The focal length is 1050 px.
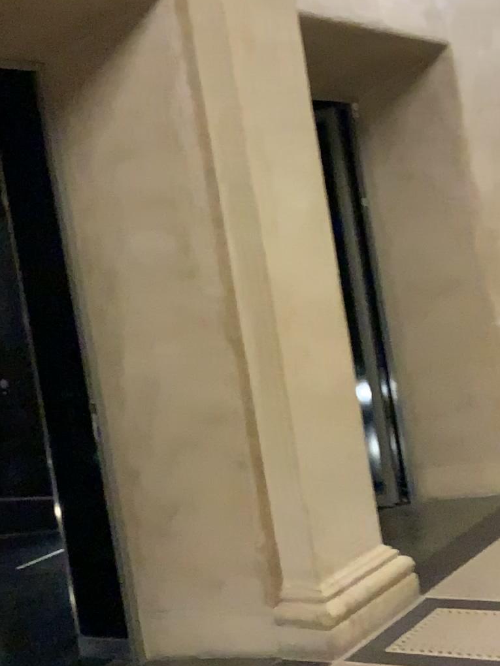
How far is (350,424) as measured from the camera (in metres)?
4.52

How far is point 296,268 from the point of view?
4.35 m

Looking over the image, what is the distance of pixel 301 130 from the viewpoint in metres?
4.43

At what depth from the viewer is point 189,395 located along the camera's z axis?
4295mm

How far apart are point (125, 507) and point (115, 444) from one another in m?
0.27

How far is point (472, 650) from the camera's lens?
3.90 metres

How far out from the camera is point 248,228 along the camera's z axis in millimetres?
4199

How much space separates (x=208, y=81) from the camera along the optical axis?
417 cm

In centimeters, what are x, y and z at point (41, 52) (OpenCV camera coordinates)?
(-84, -114, 424)

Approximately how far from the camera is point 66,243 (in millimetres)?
4398

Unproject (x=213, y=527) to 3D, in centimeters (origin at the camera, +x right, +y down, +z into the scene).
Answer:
(-15, 80, 432)

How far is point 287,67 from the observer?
14.3 feet

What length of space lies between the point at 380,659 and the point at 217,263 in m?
1.65

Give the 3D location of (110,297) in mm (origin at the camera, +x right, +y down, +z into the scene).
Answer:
(-580, -149, 4364)
